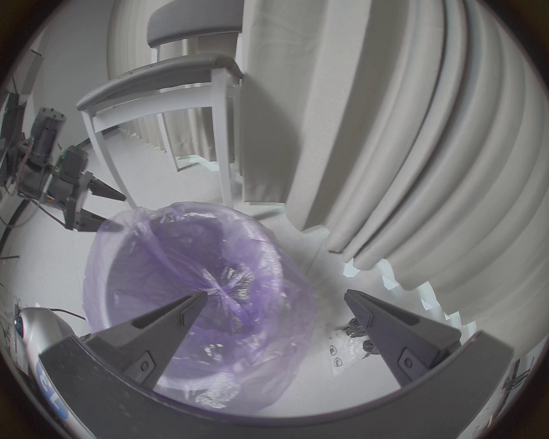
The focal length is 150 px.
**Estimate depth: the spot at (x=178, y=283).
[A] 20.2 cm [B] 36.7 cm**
A

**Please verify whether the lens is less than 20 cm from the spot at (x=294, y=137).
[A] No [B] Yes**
A

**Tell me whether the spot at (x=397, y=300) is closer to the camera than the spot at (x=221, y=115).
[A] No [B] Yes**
A

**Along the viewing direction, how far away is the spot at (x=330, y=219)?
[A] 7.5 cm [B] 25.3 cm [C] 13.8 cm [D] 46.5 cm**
D

